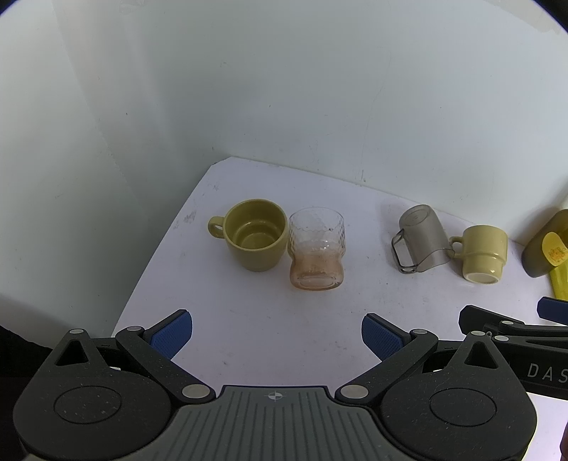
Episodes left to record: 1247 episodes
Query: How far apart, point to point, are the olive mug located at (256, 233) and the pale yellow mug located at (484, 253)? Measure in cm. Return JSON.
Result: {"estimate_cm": 37.1}
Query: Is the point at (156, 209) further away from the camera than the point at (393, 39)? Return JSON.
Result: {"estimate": true}
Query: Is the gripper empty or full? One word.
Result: Empty
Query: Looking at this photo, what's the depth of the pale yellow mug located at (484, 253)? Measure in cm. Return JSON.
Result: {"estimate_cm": 32.7}
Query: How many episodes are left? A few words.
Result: 1247 episodes
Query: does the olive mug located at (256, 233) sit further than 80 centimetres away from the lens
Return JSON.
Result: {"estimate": false}
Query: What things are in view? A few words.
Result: mugs, clear glass, white table, black gripper
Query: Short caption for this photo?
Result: Robot gripper facing cups on a table
